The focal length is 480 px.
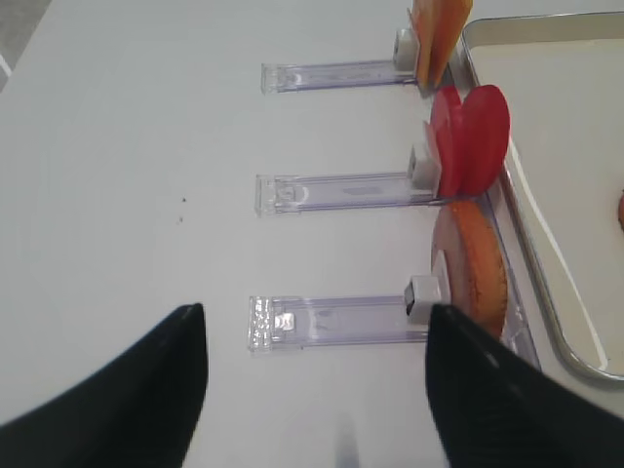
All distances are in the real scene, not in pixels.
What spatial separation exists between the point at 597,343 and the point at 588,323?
0.045 feet

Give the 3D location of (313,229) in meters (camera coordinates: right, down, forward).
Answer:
(0.000, 0.014, 0.384)

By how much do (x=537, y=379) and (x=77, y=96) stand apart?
53.3 centimetres

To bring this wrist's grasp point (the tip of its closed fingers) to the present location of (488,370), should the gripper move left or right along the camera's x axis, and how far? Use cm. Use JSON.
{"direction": "right", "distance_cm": 3.0}

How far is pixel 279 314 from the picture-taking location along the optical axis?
13.53 inches

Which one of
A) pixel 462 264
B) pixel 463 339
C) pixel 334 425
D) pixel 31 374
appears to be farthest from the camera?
pixel 31 374

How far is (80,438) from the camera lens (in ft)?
0.209

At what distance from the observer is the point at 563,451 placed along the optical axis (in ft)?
0.201

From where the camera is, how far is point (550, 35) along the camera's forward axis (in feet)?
1.569

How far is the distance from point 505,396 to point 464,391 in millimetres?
18

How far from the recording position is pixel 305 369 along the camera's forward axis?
1.047 feet

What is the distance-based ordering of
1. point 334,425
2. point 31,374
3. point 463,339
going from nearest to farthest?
point 463,339 < point 334,425 < point 31,374

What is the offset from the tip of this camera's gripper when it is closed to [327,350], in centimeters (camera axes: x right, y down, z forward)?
(0.8, 6.6, 20.3)

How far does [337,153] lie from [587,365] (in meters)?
0.247

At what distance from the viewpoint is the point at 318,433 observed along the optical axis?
296mm

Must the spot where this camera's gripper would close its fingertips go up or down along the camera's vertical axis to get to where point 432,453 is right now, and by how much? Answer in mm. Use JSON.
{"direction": "down", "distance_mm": 113}

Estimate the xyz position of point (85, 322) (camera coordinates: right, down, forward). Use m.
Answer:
(-0.169, 0.082, 0.357)

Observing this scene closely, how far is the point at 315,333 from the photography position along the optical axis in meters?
0.332

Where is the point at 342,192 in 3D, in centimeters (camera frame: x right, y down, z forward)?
(2.5, -1.6, 40.1)

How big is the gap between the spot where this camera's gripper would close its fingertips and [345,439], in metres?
0.204

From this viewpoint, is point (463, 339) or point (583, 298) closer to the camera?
point (463, 339)

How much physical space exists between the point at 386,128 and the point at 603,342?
0.241m

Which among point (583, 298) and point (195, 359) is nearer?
point (195, 359)

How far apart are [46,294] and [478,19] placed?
1.533 feet

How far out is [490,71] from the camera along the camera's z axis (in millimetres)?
466

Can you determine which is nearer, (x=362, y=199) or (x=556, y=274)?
(x=556, y=274)

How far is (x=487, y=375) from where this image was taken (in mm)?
85
